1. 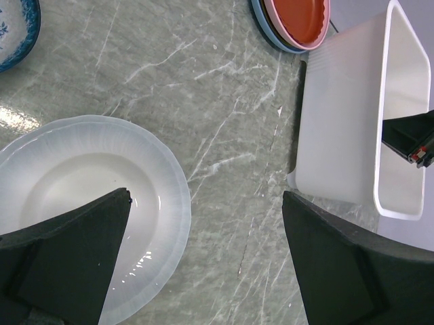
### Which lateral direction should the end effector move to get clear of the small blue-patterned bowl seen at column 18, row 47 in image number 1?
Right

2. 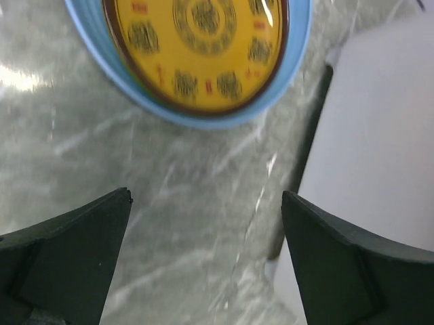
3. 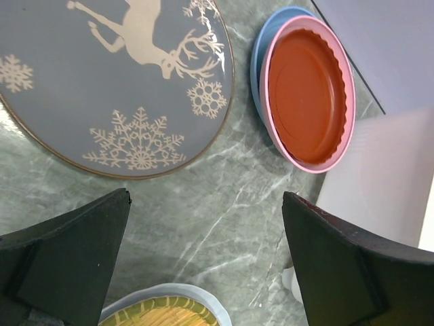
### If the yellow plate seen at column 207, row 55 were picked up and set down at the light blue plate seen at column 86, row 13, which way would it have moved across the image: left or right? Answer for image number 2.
Left

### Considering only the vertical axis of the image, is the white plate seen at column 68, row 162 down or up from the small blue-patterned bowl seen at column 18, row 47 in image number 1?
Down

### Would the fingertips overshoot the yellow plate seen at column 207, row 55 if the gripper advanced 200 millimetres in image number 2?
Yep

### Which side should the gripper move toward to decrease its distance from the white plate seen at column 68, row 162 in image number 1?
Left

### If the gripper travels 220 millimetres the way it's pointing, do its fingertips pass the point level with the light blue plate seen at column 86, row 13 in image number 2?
Yep

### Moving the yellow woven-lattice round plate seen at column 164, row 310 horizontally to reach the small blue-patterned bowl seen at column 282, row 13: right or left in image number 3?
Right

